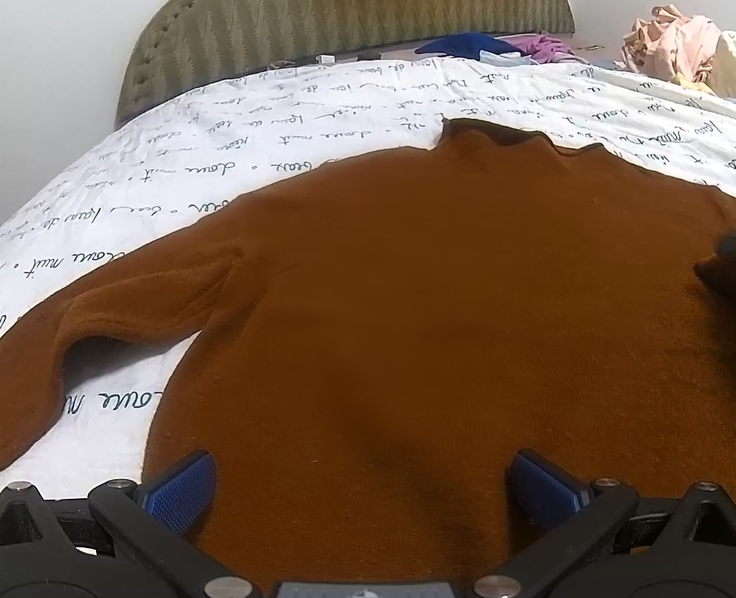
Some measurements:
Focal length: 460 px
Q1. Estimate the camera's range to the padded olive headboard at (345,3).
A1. approximately 121.8 centimeters

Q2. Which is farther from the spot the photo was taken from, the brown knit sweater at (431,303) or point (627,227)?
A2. point (627,227)

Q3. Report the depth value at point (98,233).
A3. approximately 32.4 centimeters

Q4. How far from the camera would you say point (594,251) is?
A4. approximately 25.8 centimeters

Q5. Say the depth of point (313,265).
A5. approximately 26.3 centimeters

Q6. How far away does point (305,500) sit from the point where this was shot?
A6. approximately 14.8 centimeters

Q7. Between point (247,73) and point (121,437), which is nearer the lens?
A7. point (121,437)

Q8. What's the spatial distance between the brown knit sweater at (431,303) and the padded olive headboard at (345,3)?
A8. approximately 136.1 centimeters

